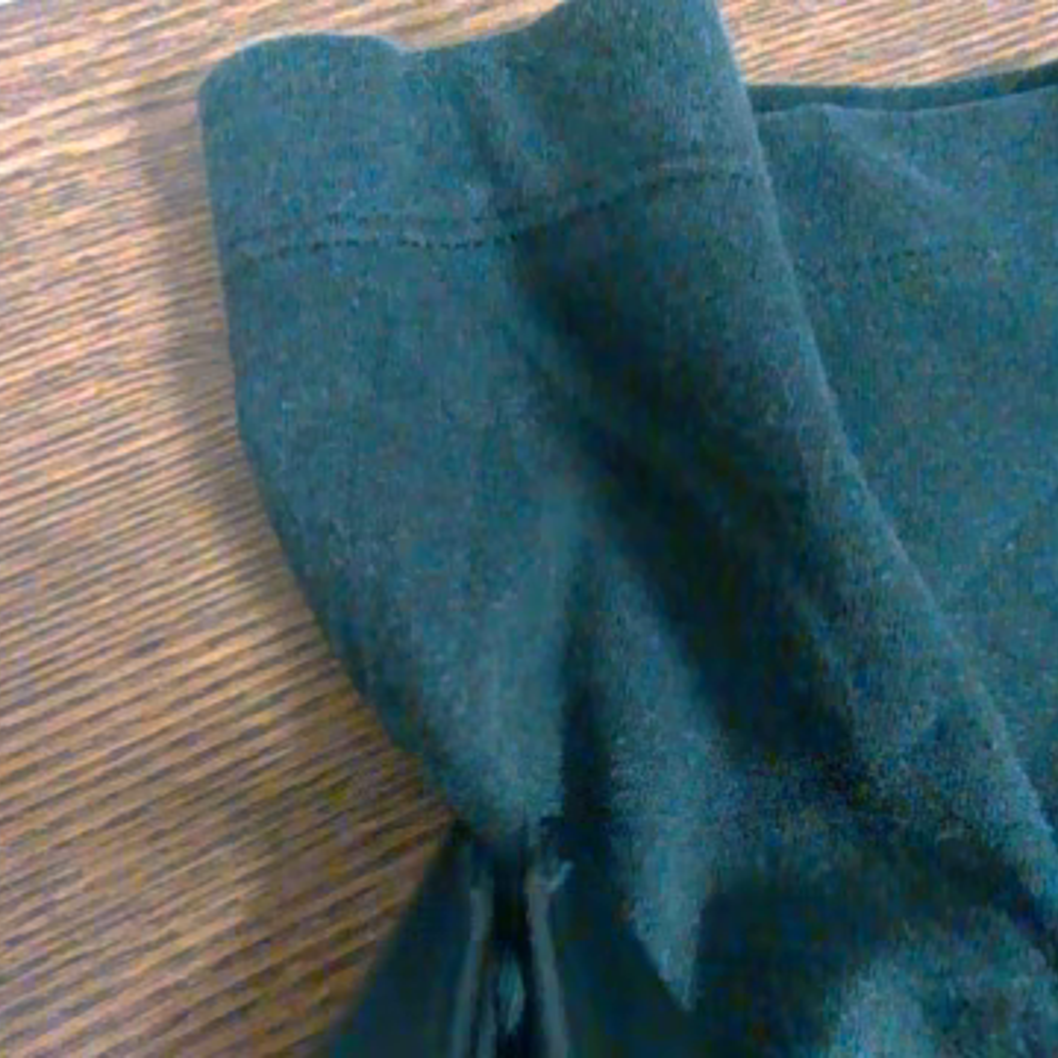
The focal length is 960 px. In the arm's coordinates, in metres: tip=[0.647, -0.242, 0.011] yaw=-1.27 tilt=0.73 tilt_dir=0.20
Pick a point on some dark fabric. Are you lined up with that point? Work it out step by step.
Dark fabric: pixel (853, 427)
Spot straight below the gripper: (503, 861)
Error right in the image ≈ 0.042 m
Error up in the image ≈ 0.052 m
Image right, in the arm's axes = (cos(yaw), sin(yaw)) = (cos(-1.27), sin(-1.27)) = (0.296, -0.955)
Image up, in the arm's axes = (-sin(yaw), cos(yaw)) = (0.955, 0.296)
Move = error right × image right + error up × image up = 0.042 × (0.296, -0.955) + 0.052 × (0.955, 0.296) = (0.062, -0.025) m
Goal = tip + move = (0.647, -0.242) + (0.062, -0.025) = (0.709, -0.267) m
Length of the move = √(0.062² + (-0.025)²) = 0.067 m
Lined up (within 0.02 m)? 0.067 ≥ 0.02, so no
